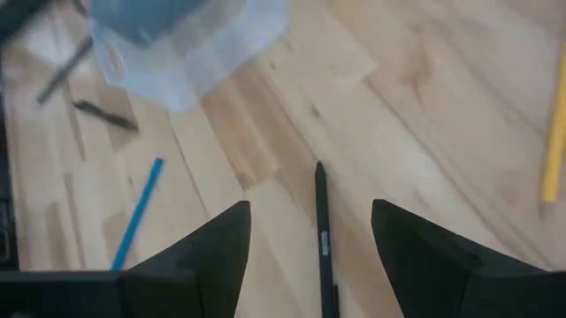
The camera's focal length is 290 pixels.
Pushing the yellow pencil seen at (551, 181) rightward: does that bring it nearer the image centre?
no

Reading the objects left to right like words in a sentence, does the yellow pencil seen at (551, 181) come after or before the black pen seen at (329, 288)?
after

